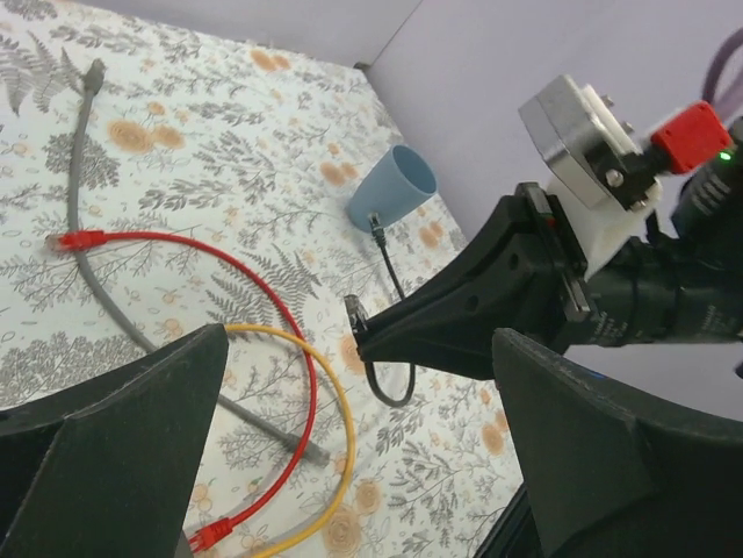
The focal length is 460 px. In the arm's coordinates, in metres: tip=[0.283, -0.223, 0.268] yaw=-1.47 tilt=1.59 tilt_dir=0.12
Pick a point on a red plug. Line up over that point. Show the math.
Red plug: at (78, 241)
Spot straight below the gripper: (126, 504)
Offset right in the picture ≈ -0.099 m
Offset up in the picture ≈ 0.164 m
Picture right, in the arm's axes = (cos(yaw), sin(yaw)) = (cos(-1.47), sin(-1.47)) = (0.101, -0.995)
Picture up, in the arm's axes = (-sin(yaw), cos(yaw)) = (0.995, 0.101)
Move = offset right × picture right + offset up × picture up = -0.099 × (0.101, -0.995) + 0.164 × (0.995, 0.101) = (0.153, 0.115) m
Goal = tip + move = (0.283, -0.223) + (0.153, 0.115) = (0.436, -0.108) m
Length of the move = √(0.153² + 0.115²) = 0.191 m
Lined up already (within 0.02 m)? 0.191 ≥ 0.02, so no
